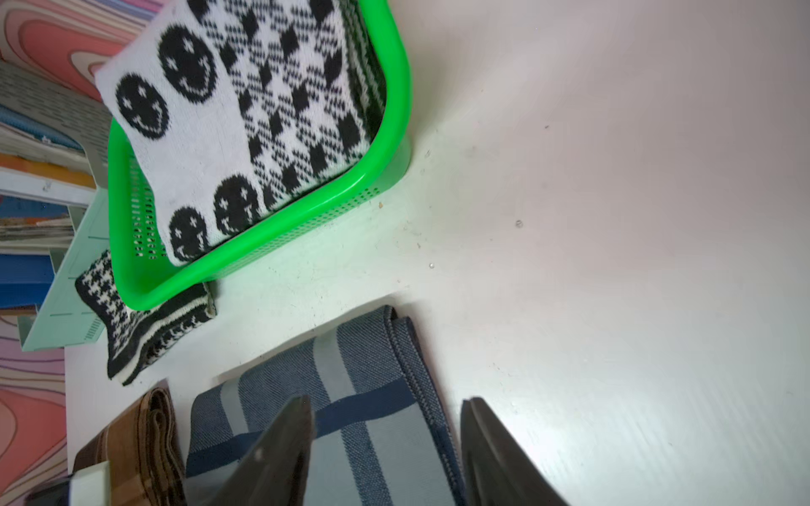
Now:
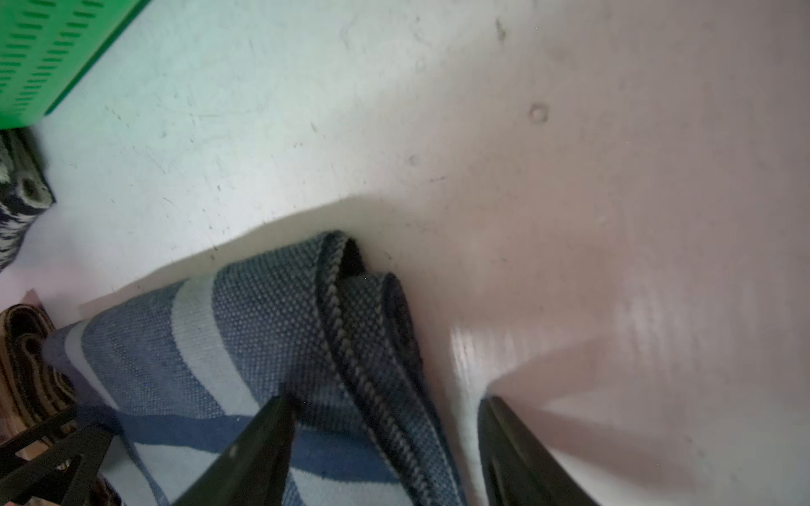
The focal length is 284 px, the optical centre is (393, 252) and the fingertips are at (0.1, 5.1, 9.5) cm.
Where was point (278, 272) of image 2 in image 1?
[367, 318]
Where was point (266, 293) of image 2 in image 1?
[364, 326]
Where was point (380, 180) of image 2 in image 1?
[410, 281]
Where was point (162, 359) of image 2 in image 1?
[302, 374]
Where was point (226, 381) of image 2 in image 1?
[337, 378]
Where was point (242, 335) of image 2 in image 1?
[352, 345]
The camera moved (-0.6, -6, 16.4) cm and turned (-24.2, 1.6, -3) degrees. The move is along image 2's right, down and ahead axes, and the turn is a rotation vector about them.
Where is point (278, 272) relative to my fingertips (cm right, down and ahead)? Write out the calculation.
Match in image 1: (367, 318)
Lens distortion: small, but non-square pixels can throw off triangulation
Depth ≈ 9.1 cm
Right of the camera = (x - centre x) * depth / focal length = (278 - 393) * 9.1 / 284 = -3.7 cm
Down from the camera = (y - centre y) * depth / focal length = (272 - 252) * 9.1 / 284 = 0.6 cm
Offset = (right, down, depth) - fingertips = (-3.7, 0.6, 9.1) - (0.1, 5.1, 9.5) = (-3.8, -4.5, -0.4) cm
Is that point where the fingertips would close? no
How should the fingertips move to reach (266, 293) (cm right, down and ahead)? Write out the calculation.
Match in image 1: (364, 326)
Lens distortion: small, but non-square pixels can throw off triangulation
Depth ≈ 9.1 cm
Right of the camera = (x - centre x) * depth / focal length = (266 - 393) * 9.1 / 284 = -4.1 cm
Down from the camera = (y - centre y) * depth / focal length = (293 - 252) * 9.1 / 284 = 1.3 cm
Offset = (right, down, depth) - fingertips = (-4.1, 1.3, 9.1) - (0.1, 5.1, 9.5) = (-4.2, -3.8, -0.4) cm
Is that point where the fingertips would close? no
